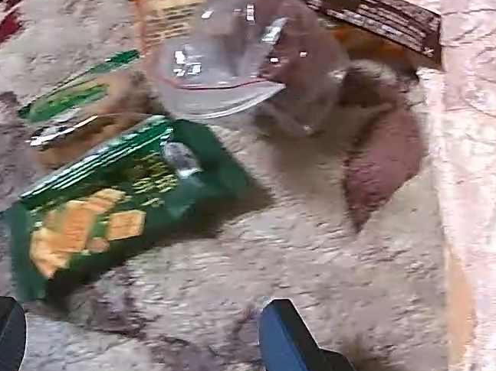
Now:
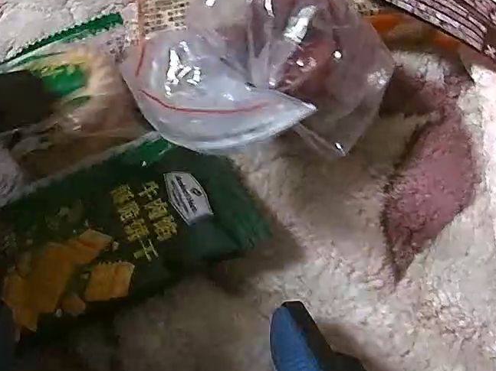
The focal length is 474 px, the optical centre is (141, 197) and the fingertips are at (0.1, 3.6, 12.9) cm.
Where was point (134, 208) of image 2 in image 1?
[141, 170]
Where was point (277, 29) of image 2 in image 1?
[256, 35]
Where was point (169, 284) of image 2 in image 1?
[172, 230]
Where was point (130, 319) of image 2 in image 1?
[140, 261]
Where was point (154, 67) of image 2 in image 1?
[163, 62]
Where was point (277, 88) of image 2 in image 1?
[257, 77]
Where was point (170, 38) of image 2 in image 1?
[175, 42]
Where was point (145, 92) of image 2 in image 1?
[157, 76]
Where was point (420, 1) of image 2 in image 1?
[368, 17]
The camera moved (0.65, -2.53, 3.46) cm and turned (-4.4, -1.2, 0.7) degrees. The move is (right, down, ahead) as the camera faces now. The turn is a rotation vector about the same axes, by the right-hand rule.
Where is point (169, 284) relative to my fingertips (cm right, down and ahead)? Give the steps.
In image 1: (172, 230)
Lens distortion: small
Corrected for the turn = (172, 230) rotated by (4.4, 1.2, -0.7) degrees = (182, 193)
Shift in y = 193 − 284 = -91 px
Pixels from centre = 193 − 197 = -4 px
Depth = (focal length × move down − pixels from centre × move ahead) ÷ shift = (474 × (-2.53) − (-4) × 3.46) ÷ (-91) = (-1199.22 − (-13.84)) ÷ (-91) = -1185.38 ÷ (-91) = 13.0 cm
Right of the camera = (x − centre x) × depth ÷ focal length = (169 − 141) × 13.0 ÷ 474 = 0.8 cm
Down from the camera = (y − centre y) × depth ÷ focal length = (284 − 197) × 13.0 ÷ 474 = 2.4 cm
Offset = (right, down, depth) − fingertips = (0.8, 2.4, 13.0) − (0.1, 3.6, 12.9) = (0.7, -1.2, 0.1) cm
Between the fingers? maybe
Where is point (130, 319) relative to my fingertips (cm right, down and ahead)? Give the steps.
In image 1: (140, 261)
Lens distortion: small
Corrected for the turn = (140, 261) rotated by (4.4, 1.2, -0.7) degrees = (150, 224)
Shift in y = 224 − 319 = -95 px
Pixels from centre = 224 − 197 = 27 px
Depth = (focal length × move down − pixels from centre × move ahead) ÷ shift = (474 × (-2.53) − 27 × 3.46) ÷ (-95) = (-1199.22 − 93.42) ÷ (-95) = -1292.64 ÷ (-95) = 13.6 cm
Right of the camera = (x − centre x) × depth ÷ focal length = (130 − 141) × 13.6 ÷ 474 = -0.3 cm
Down from the camera = (y − centre y) × depth ÷ focal length = (319 − 197) × 13.6 ÷ 474 = 3.5 cm
Offset = (right, down, depth) − fingertips = (-0.3, 3.5, 13.6) − (0.1, 3.6, 12.9) = (-0.4, -0.1, 0.7) cm
Between the fingers? maybe
